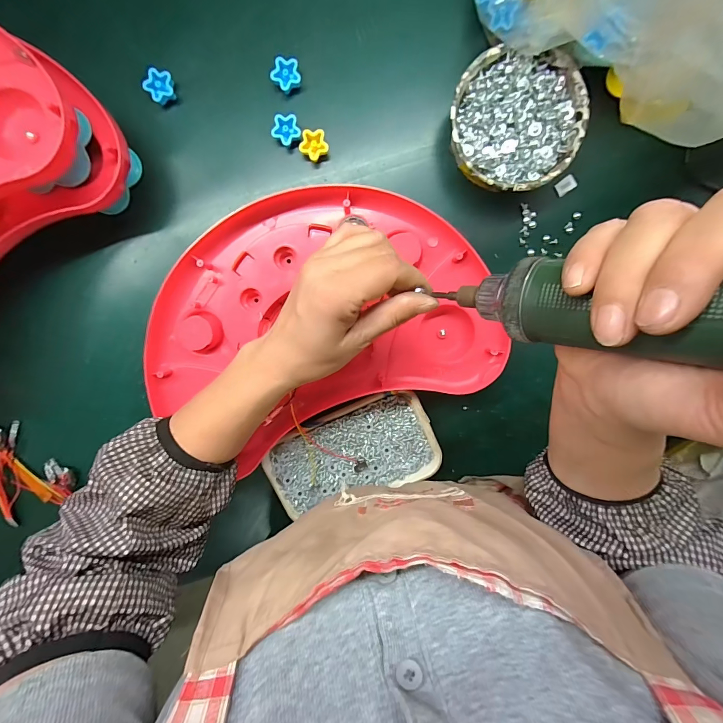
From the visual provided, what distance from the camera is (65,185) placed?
0.312 meters

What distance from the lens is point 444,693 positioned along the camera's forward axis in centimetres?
16.0

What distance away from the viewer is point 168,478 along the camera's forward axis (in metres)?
0.249

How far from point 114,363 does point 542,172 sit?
464 mm

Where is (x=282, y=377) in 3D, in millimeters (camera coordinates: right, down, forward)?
(-56, 11, 249)

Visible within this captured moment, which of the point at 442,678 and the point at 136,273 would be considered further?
the point at 136,273

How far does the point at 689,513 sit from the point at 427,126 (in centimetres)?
38.8

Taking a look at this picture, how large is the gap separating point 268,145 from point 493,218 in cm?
23.8

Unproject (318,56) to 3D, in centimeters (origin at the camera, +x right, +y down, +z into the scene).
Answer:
(-4.1, -29.2, 33.8)

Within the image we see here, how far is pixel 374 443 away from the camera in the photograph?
380mm

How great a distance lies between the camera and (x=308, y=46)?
13.26 inches

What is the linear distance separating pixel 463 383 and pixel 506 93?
260mm

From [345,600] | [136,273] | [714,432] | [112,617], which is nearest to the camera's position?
[714,432]

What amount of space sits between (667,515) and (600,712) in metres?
0.154

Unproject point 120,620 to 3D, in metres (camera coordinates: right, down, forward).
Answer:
(-0.152, 0.164, 0.223)

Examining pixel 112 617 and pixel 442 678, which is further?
pixel 112 617

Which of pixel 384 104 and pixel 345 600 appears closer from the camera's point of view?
pixel 345 600

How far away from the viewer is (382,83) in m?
0.343

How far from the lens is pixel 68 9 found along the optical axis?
329 mm

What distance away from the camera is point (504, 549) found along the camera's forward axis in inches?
8.03

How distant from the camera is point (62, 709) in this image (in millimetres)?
174

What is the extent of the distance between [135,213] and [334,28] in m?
0.264

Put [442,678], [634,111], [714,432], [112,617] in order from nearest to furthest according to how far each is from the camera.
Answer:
[714,432]
[442,678]
[112,617]
[634,111]
